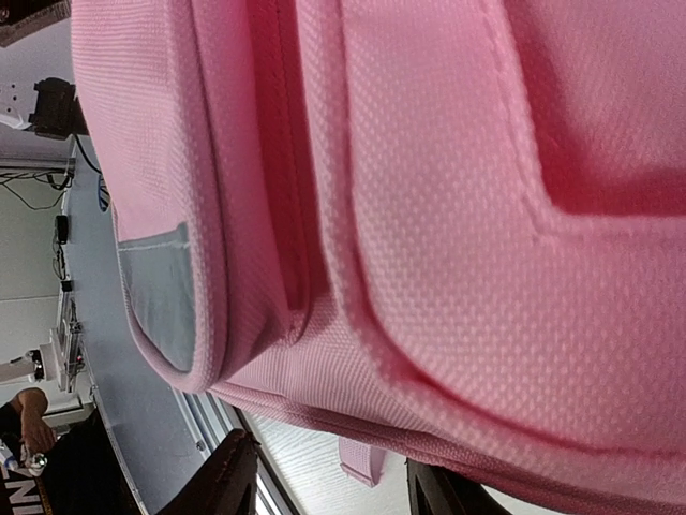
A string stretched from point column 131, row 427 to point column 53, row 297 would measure 1.495 m.
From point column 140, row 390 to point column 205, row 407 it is 0.191 m.
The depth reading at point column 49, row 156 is 0.657 m.
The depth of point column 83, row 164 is 0.640 m.
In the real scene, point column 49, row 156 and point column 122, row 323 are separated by 0.516 m, point to point.
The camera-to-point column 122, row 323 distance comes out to 0.474 m.
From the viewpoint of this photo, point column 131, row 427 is 0.512 m away.
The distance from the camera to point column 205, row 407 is 0.332 m.
